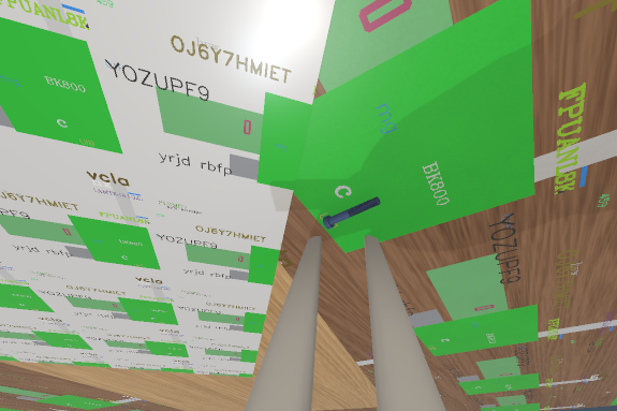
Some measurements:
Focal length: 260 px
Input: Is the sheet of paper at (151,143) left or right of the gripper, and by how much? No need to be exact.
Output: 5 cm to the left
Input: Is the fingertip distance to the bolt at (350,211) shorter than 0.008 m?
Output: no
